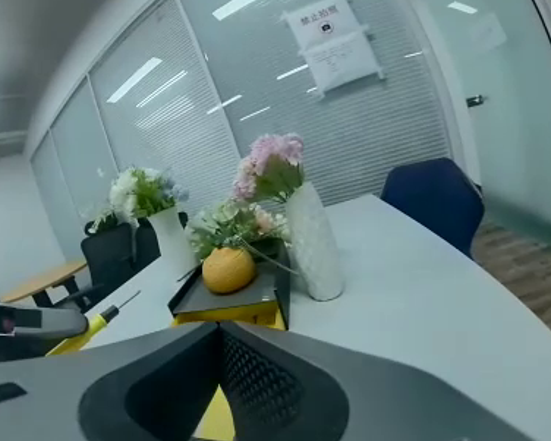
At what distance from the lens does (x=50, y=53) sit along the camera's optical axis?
131.7 centimetres

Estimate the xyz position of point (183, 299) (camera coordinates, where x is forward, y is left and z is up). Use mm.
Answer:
(392, 173, -158)

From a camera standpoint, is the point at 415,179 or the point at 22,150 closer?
the point at 415,179

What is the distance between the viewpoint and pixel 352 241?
1.923 feet

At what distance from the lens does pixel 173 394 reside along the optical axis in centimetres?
6.5

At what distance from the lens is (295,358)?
0.238ft

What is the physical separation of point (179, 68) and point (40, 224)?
3321mm

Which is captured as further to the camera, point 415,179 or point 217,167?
point 217,167

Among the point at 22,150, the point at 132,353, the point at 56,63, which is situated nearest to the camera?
the point at 132,353

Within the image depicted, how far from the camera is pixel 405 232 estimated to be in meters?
0.54

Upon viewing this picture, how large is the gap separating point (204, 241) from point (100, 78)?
2.02 m

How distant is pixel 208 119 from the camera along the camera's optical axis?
1.22 m

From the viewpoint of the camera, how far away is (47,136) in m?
1.76

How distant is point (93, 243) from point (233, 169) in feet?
4.61

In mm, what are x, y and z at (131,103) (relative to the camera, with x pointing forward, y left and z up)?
(1316, 1059, 911)

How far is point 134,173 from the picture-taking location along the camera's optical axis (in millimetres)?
370

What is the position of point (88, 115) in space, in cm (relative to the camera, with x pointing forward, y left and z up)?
(146.4, 169.7, 101.2)

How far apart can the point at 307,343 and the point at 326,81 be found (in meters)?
1.21

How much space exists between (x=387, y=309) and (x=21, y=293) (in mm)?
2253

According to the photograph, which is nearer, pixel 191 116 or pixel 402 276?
pixel 402 276

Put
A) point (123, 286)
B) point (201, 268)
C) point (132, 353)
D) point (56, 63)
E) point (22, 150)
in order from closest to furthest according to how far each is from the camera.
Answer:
1. point (132, 353)
2. point (201, 268)
3. point (123, 286)
4. point (56, 63)
5. point (22, 150)

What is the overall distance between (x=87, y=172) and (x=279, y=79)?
2.04 m

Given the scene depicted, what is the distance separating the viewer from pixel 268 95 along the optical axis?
1102 mm
